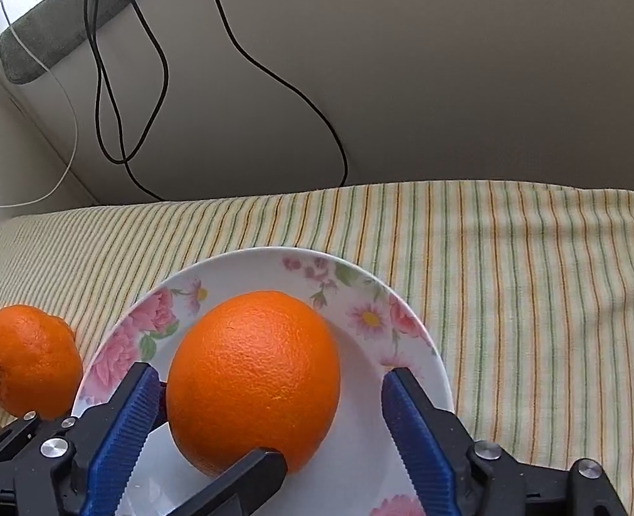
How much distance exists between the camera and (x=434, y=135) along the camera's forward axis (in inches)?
14.30

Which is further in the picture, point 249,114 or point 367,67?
point 249,114

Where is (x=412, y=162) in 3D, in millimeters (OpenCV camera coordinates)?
(104, -101, 398)

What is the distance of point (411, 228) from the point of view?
0.217 m

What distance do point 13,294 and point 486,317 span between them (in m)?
0.385

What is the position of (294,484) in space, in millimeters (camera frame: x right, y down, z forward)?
(-7, 98, 147)

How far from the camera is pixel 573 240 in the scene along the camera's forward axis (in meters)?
0.181

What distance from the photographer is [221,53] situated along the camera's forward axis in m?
0.317

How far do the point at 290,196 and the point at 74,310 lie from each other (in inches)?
7.17

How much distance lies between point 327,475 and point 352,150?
328 millimetres

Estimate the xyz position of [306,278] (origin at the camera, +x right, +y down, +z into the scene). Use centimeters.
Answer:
(-0.5, 1.0, 18.2)

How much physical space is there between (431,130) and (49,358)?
1.214 ft

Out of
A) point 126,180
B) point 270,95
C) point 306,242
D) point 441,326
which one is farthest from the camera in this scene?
point 126,180

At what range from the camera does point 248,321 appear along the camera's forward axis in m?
0.128

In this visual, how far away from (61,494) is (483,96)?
0.385 m

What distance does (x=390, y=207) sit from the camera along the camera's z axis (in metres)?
0.230

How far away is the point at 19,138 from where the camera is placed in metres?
0.414

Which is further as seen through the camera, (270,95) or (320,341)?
(270,95)

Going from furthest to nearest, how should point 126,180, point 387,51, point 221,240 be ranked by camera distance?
point 126,180, point 387,51, point 221,240

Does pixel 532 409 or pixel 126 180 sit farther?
pixel 126 180

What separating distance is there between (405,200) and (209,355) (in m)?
0.155

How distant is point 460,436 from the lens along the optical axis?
0.081 m

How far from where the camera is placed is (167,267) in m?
0.249
